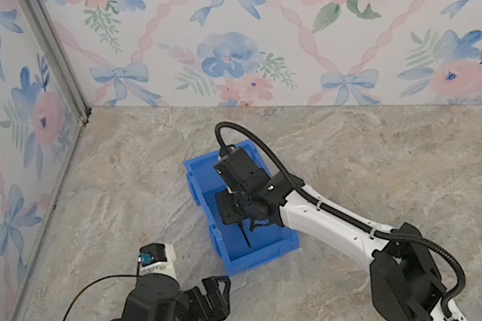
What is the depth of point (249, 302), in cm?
91.3
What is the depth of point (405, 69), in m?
1.172
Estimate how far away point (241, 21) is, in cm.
106.7
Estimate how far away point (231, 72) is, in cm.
117.5
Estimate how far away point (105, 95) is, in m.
1.234
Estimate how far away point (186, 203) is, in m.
1.049
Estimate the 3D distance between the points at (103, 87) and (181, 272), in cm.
54.7
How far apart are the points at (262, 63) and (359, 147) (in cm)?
31.0
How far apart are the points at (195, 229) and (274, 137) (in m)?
0.305
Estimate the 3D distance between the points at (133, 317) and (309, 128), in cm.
70.2
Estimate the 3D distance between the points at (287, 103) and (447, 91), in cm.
40.5
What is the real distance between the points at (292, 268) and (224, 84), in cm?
50.2
